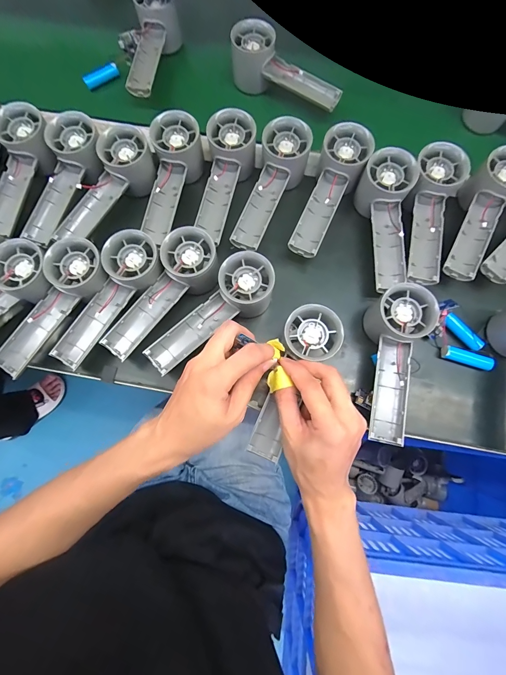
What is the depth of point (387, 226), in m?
0.332
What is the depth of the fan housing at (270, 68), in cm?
40.8
